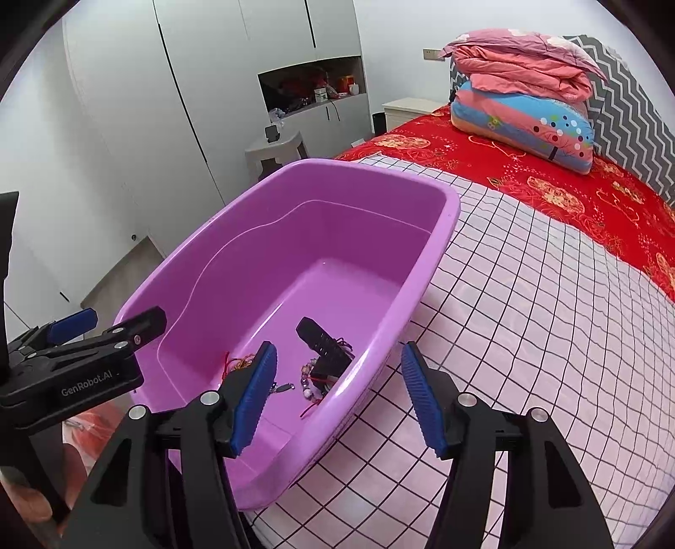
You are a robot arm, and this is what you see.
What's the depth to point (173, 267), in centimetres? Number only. 25.4
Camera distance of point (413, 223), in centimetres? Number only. 31.4
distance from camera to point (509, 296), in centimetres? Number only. 36.4
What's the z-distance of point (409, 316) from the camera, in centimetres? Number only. 16.9
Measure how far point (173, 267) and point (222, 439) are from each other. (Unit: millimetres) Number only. 254
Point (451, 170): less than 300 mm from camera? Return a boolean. false
